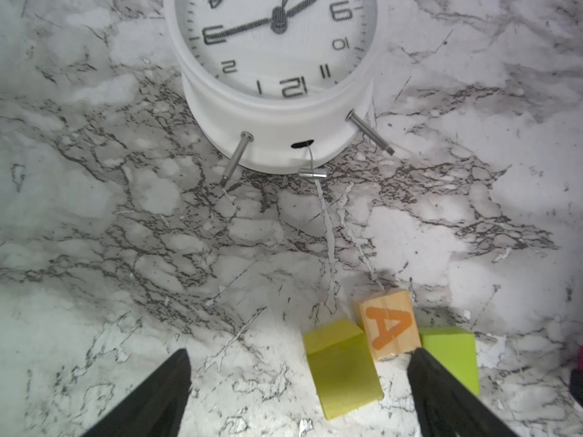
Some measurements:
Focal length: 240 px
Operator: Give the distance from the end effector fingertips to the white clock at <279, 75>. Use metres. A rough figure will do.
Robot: From the fingertips, the distance to the white clock at <279, 75> comes to 0.12 m.
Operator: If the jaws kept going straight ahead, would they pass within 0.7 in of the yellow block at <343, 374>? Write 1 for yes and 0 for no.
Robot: 0
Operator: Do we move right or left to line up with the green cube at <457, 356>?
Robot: From the hand's current position, the green cube at <457, 356> is to the right.
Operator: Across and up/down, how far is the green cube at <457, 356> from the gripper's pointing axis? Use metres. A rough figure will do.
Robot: In the tool frame, pointing the fingers straight at the green cube at <457, 356> calls for a shift of 0.09 m to the right and 0.03 m down.
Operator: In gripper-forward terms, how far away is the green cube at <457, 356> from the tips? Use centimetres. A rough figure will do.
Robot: The green cube at <457, 356> lies ahead of the gripper tips, along the gripper axis, by 3 cm.
